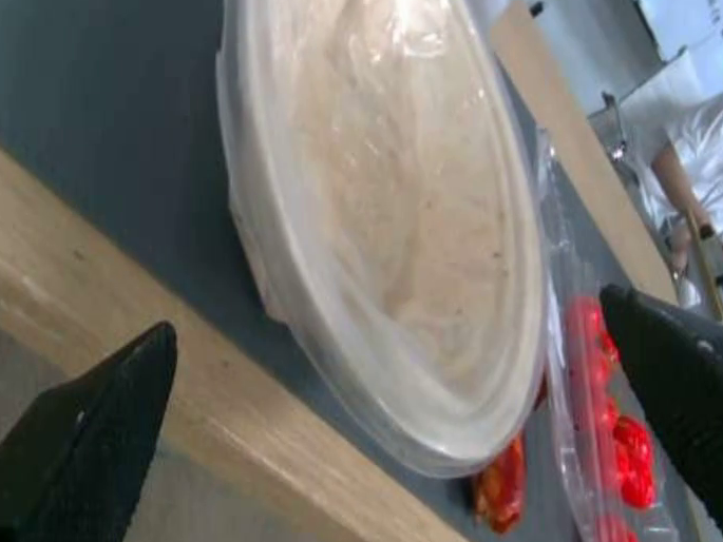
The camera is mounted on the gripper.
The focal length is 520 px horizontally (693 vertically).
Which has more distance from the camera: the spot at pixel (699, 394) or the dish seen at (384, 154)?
dish seen at (384, 154)

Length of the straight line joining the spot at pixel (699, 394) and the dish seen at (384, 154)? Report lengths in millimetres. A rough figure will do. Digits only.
141

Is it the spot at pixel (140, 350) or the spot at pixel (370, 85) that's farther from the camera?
spot at pixel (370, 85)

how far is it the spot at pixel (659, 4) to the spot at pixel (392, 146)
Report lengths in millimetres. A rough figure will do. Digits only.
2751

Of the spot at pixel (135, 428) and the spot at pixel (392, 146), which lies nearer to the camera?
spot at pixel (135, 428)

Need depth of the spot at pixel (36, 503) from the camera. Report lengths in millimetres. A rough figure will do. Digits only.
69

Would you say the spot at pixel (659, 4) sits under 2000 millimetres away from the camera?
nope

